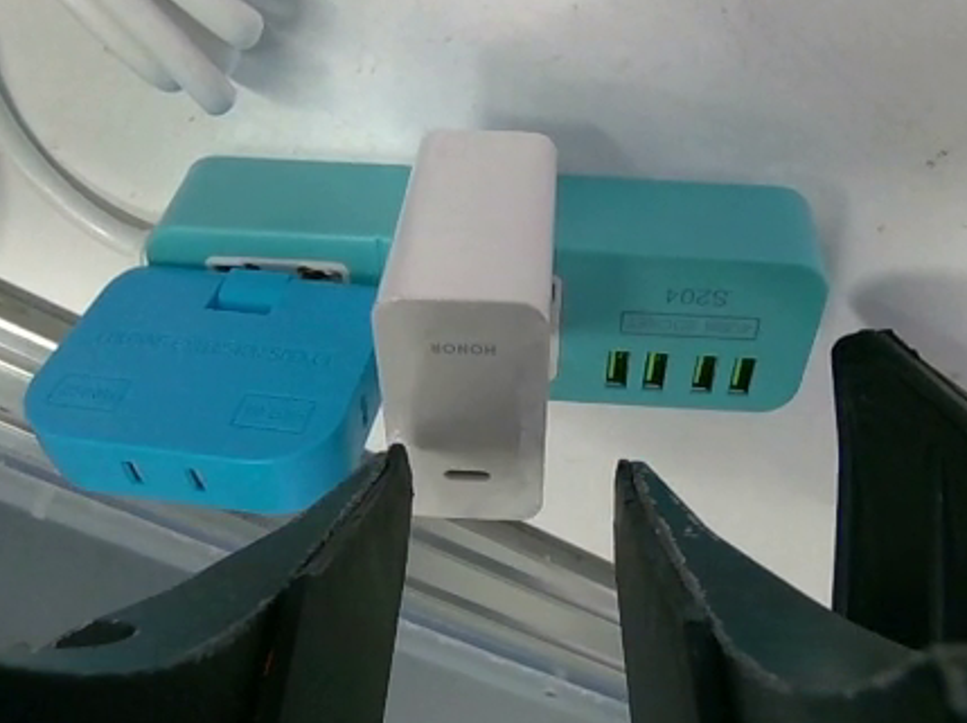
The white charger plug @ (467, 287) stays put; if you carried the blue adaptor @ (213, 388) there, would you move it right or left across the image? right
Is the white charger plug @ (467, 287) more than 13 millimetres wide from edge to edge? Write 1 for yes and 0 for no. 1
